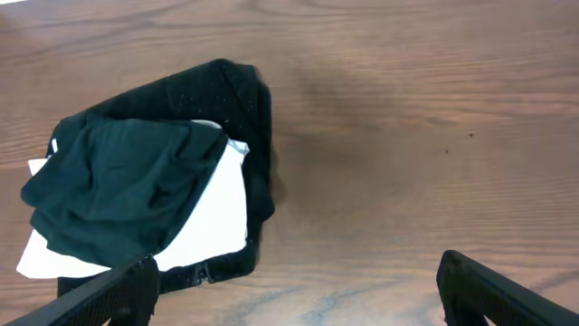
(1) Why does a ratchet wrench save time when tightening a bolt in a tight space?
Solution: It can swing back without being lifted off the bolt, so you don't have to reposition it after each turn.
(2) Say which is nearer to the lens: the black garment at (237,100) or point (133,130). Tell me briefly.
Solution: point (133,130)
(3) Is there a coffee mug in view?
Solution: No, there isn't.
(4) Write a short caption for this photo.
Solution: Dark and white fabric on a wooden surface
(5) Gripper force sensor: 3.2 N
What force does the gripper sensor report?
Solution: The gripper force sensor reads 3.2 N.
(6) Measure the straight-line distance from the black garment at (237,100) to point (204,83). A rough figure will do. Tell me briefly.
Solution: My estimate is 46 millimetres.
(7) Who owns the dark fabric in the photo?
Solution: The photo can't show that.
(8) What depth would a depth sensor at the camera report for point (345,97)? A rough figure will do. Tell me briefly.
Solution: Approximately 405 millimetres.
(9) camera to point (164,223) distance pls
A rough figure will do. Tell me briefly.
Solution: Somewhere near 254 millimetres.
